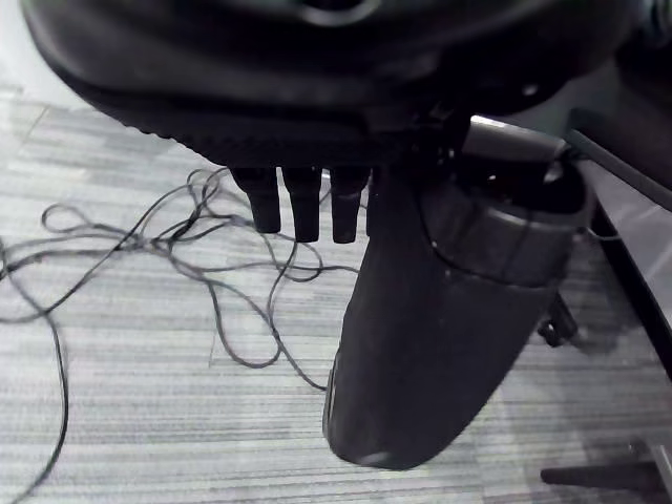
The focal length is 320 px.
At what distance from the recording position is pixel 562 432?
0.641 meters

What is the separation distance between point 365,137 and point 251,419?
56.7 centimetres

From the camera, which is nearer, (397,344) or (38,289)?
(397,344)

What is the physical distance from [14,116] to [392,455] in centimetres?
113.7

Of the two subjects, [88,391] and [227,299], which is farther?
[227,299]

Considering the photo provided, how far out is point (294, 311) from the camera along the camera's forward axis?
650mm

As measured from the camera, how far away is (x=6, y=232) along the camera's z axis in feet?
1.973

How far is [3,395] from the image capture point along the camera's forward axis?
46.6 centimetres

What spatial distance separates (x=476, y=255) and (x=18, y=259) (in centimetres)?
81.7

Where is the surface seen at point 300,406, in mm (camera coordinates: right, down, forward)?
(-90, 245, 555)

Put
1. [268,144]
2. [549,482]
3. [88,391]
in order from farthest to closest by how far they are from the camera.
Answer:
[549,482] > [88,391] > [268,144]

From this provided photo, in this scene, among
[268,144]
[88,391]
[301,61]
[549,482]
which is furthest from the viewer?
[549,482]

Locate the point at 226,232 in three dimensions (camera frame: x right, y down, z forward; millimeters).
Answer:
(-282, -73, 714)

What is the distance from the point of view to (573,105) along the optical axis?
0.198 feet

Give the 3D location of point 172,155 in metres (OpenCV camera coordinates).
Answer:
(-0.447, -0.272, 0.796)

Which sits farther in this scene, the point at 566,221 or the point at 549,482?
the point at 549,482

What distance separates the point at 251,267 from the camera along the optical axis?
0.681 m

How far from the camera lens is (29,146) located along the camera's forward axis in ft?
2.359

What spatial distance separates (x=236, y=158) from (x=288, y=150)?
0.59 inches

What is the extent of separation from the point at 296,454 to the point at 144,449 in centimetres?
22.5

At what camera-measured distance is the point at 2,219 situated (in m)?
0.613

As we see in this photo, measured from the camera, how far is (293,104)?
0.181 feet

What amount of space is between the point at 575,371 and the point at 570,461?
199 millimetres
